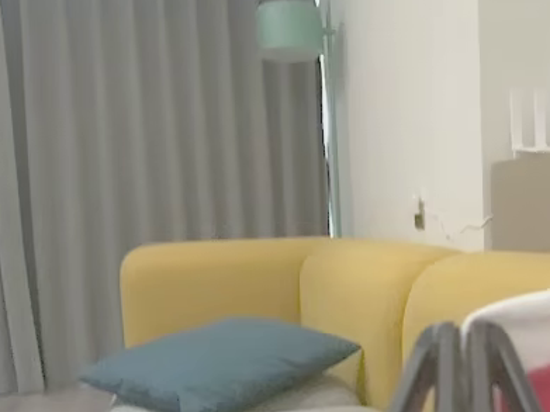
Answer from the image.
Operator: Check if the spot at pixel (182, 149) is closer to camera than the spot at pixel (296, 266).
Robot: no
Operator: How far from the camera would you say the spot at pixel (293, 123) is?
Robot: 3.69m
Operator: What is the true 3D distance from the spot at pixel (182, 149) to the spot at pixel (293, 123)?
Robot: 0.56m
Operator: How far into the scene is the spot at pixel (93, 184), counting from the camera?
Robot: 3.56m
